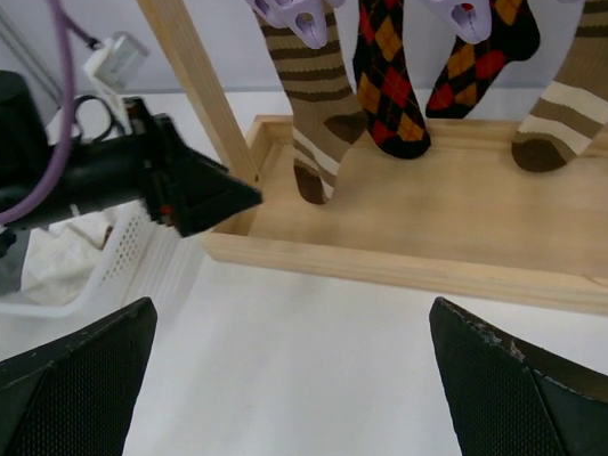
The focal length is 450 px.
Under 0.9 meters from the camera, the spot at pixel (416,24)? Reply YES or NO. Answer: YES
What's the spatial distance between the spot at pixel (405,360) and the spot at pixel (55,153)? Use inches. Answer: Roughly 15.3 inches.
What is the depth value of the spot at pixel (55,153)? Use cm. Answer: 31.8 centimeters.
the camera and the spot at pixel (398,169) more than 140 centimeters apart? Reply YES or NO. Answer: NO
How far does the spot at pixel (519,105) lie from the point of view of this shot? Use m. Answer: I'd say 0.665 meters.
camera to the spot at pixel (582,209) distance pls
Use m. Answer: 0.536 meters or so.
